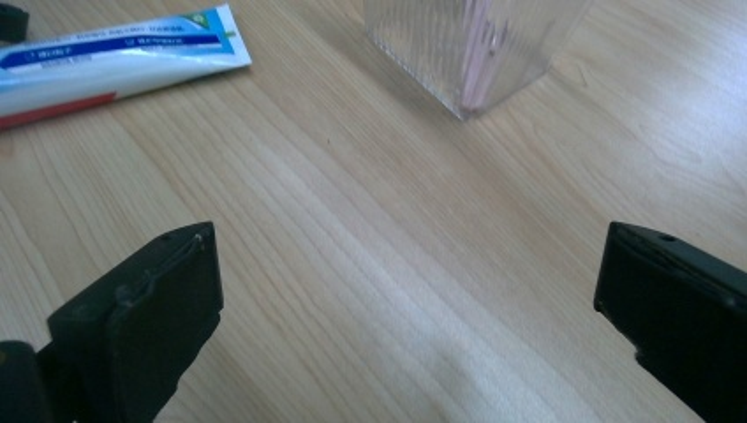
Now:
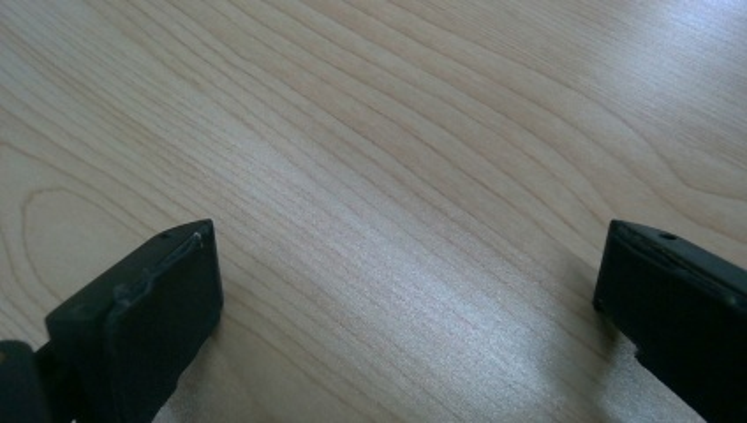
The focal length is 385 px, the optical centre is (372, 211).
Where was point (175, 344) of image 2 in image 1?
on the gripper
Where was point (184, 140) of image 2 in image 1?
[267, 385]
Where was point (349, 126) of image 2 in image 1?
[392, 393]
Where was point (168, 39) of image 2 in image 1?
[260, 275]
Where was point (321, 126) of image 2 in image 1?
[370, 390]
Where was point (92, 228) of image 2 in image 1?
out of view
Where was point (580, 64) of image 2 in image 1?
[581, 356]
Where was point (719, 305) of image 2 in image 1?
on the gripper
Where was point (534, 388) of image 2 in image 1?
out of view
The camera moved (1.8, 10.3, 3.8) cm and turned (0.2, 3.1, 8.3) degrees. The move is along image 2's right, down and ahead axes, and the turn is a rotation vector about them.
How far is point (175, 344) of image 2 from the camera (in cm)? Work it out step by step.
Same point in image 1: it moves with the camera, so can't triangulate
Estimated depth ≈ 6.6 cm
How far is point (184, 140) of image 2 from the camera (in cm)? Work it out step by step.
Same point in image 1: (267, 385)
Lens distortion: small
Corrected for the turn = (267, 385) rotated by (-0.2, -3.1, -8.3) degrees = (271, 404)
Parallax in y = 404 − 140 = 264 px
Pixels from centre = 404 − 211 = 193 px
Depth = (focal length × move down − pixels from centre × move ahead) ÷ parallax = (385 × 10.3 − 193 × 3.8) ÷ 264 = (3965.5 − 733.4) ÷ 264 = 3232.1 ÷ 264 = 12.2 cm
